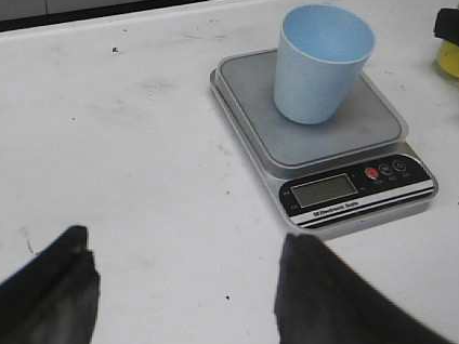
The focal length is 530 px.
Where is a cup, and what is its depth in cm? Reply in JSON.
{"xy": [319, 64], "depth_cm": 40.3}
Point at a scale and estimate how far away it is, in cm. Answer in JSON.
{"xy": [328, 141], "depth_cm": 46.2}
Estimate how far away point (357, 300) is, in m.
0.09
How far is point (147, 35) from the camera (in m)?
0.60
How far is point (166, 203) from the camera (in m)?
0.45
